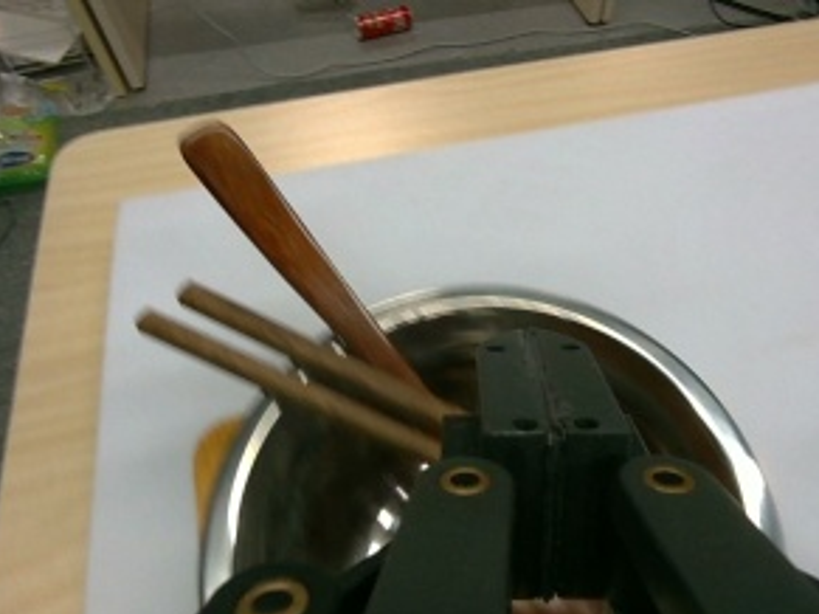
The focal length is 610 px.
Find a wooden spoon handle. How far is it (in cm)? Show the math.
Position in the image: (218, 159)
Edge pixels: (196, 129), (397, 376)
Apparent size = sqrt((397 - 196)**2 + (376 - 129)**2) = 318 px
True size ~ 8.8 cm
Distance = focal length * true size / apparent size = 610 * 8.8 / 318 = 16.9 cm
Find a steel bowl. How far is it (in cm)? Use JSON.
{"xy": [310, 491], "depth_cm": 17.1}
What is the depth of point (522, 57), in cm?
156.0
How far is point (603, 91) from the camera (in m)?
0.36
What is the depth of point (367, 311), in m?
0.17
